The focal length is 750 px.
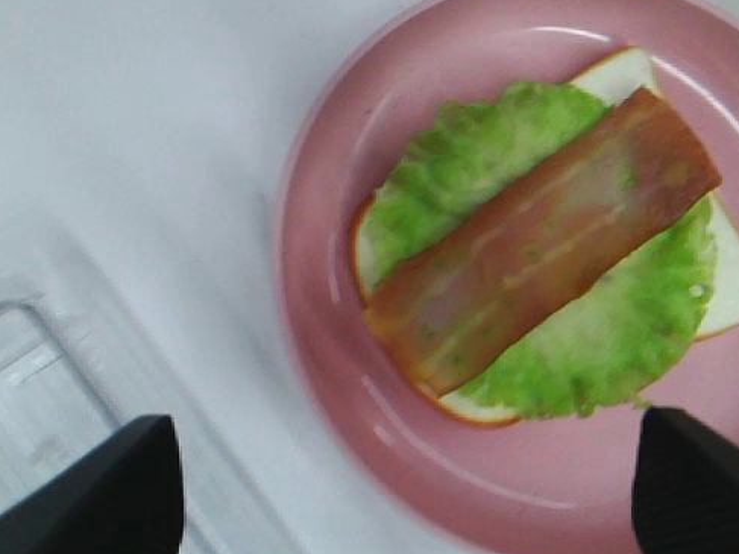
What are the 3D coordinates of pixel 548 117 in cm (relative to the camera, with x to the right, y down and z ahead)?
(6.1, -5.4, 25.2)

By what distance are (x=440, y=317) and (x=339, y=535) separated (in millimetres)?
93

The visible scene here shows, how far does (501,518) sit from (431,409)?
45mm

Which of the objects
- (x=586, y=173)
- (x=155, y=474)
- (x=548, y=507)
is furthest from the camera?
(x=548, y=507)

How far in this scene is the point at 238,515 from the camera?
0.28 meters

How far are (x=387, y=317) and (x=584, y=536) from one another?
10.5 centimetres

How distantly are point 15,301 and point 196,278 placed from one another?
0.209 ft

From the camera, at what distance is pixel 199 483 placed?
0.28 meters

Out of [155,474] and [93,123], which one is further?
[93,123]

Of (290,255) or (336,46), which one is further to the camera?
(336,46)

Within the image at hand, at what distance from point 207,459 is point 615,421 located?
149 mm

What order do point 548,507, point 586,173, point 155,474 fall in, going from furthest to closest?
point 548,507
point 586,173
point 155,474

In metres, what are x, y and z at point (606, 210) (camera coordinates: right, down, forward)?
(0.079, -0.022, 0.246)

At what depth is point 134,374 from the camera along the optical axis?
0.28 m

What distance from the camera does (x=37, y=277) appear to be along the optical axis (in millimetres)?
279

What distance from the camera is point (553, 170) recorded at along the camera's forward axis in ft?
0.81

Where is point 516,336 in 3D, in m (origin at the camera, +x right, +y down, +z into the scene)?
(0.049, 0.020, 0.248)

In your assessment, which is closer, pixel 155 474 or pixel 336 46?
pixel 155 474

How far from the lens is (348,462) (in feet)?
0.91

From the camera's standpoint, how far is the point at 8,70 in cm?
28.3

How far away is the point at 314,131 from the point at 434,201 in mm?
47

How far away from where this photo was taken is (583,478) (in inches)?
10.67

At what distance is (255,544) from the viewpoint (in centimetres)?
27.4
